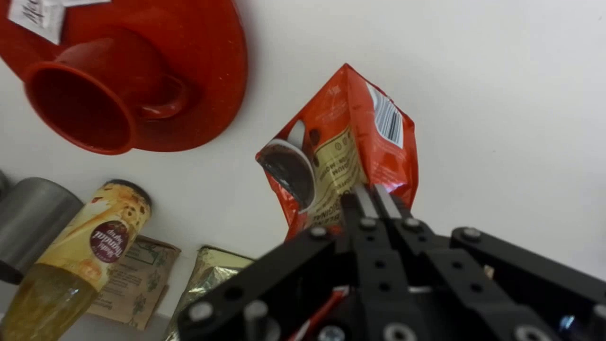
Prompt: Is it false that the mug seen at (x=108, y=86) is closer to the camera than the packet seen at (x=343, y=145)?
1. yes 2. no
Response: 1.

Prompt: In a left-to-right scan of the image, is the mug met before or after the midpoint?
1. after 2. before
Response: 2.

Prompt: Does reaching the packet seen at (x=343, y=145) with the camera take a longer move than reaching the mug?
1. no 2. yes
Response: 1.

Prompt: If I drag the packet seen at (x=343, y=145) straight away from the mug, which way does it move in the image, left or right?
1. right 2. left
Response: 1.

